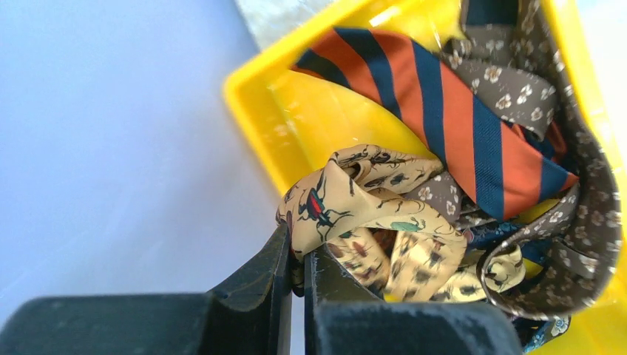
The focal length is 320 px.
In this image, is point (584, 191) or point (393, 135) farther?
point (393, 135)

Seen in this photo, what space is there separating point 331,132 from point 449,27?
0.449 ft

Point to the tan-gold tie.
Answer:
(355, 214)

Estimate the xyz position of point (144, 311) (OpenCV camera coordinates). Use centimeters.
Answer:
(-1.8, 1.4, 3.3)

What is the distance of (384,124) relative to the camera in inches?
11.94

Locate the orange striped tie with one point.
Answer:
(458, 111)

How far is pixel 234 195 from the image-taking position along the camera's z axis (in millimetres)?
260

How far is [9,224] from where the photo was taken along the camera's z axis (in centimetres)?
13.2

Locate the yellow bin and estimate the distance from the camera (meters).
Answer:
(296, 111), 0.324 meters

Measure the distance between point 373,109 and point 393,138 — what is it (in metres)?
0.034

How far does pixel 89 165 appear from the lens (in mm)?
167

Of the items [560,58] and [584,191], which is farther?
[584,191]

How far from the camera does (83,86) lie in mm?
175

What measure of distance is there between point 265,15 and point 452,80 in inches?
7.23

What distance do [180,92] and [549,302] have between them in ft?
1.060

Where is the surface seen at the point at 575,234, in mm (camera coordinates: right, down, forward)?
(199, 43, 243)

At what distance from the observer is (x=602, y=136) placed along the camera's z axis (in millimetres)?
203

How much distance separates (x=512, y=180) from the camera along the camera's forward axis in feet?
0.742

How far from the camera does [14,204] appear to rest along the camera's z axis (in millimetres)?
135
